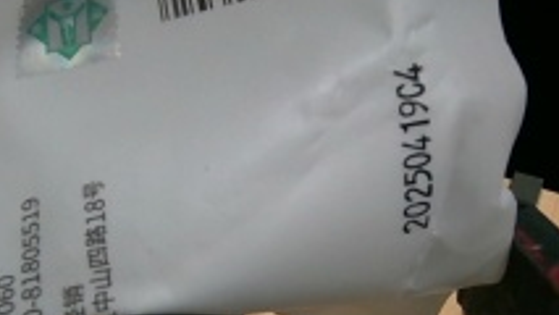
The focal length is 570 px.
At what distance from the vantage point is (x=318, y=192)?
6.1cm

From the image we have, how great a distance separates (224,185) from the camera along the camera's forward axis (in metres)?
0.062

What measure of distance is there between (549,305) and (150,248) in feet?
0.157

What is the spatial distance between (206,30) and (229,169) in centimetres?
1.6

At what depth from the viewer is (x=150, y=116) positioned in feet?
0.213

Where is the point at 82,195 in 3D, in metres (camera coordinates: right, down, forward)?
(-0.022, 0.004, 0.064)

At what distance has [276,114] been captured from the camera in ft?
0.204

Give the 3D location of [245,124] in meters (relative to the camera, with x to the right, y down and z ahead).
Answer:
(-0.004, -0.003, 0.063)

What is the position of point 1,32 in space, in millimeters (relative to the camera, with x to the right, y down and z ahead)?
(-33, -15, 70)

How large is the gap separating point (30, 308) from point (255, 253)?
0.086 feet

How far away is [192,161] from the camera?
0.063 meters

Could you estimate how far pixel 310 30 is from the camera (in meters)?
0.063

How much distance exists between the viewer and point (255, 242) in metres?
0.061

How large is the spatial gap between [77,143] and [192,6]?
0.020m

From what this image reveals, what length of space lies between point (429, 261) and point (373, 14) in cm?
2.8

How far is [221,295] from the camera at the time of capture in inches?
2.45

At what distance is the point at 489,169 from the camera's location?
64 mm
